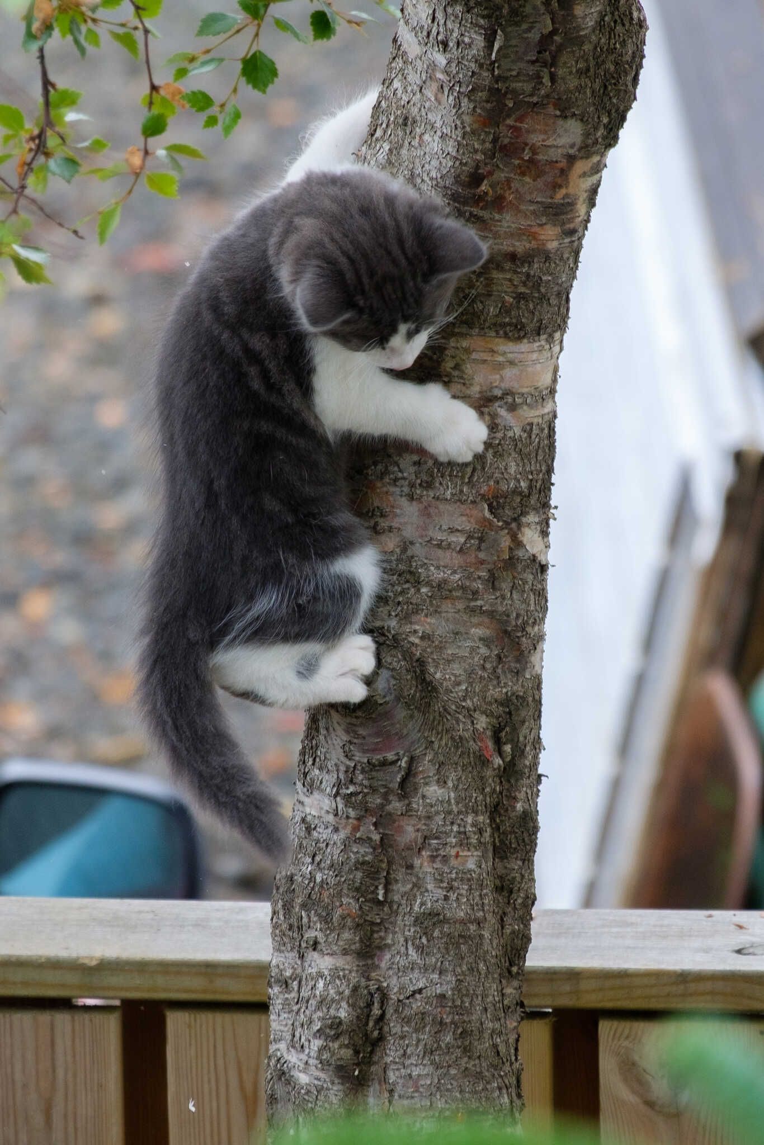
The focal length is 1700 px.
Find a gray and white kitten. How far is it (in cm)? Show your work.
Pixel: (282, 459)
Edge pixels: (207, 797), (368, 99)
Size in pixels = sqrt((368 - 207)^2 + (797 - 99)^2) = 716 px
Physical size ≈ 32.0 cm
Depth = focal length * physical size / size in pixels = 1700 * 32.0 / 716 = 76.0 cm
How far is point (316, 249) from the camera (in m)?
0.744
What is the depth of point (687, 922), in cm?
80.5
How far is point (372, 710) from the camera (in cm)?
68.9
